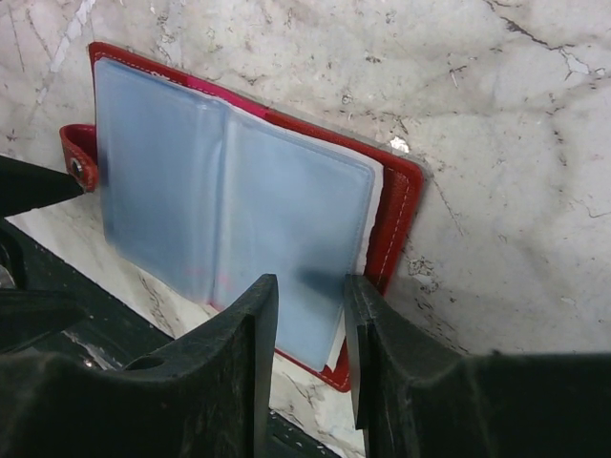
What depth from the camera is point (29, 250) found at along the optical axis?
0.321 m

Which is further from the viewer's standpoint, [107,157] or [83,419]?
[107,157]

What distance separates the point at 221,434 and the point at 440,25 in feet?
0.359

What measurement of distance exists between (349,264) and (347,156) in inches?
1.47

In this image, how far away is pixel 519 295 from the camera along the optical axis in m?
0.120

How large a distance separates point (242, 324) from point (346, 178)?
0.195 ft

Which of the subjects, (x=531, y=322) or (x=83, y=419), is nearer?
(x=83, y=419)

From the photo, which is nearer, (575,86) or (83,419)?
(83,419)

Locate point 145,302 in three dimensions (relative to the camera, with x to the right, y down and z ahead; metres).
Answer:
(-0.093, 0.044, 0.248)

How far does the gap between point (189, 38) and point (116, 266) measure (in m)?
0.149

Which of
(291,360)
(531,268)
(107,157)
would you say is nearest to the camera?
(531,268)

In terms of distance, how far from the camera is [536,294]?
0.118 meters

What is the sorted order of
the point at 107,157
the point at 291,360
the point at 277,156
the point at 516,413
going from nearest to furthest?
the point at 516,413 < the point at 277,156 < the point at 291,360 < the point at 107,157

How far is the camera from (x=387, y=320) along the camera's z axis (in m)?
0.098

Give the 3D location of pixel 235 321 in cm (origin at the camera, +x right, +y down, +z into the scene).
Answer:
(-1.6, 2.2, 9.9)

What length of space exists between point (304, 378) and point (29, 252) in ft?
0.826

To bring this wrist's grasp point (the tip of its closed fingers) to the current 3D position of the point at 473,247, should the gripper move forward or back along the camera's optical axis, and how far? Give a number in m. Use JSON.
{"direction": "back", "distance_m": 0.025}

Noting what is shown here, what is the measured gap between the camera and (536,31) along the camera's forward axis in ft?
0.317

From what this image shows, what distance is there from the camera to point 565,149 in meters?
0.101

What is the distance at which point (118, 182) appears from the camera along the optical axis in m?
0.206

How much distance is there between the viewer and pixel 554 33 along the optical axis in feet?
0.311

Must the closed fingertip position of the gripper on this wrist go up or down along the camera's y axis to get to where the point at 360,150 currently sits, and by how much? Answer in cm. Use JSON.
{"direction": "up", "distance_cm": 4.5}

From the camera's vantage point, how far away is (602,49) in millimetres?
90

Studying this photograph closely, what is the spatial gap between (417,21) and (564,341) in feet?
0.333

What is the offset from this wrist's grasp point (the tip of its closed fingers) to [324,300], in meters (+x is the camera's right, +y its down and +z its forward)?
(0.004, 0.008, 0.007)

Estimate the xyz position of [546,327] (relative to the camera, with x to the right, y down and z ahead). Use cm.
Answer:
(7.3, 3.0, 11.9)

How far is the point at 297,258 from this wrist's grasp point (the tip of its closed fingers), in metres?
0.012
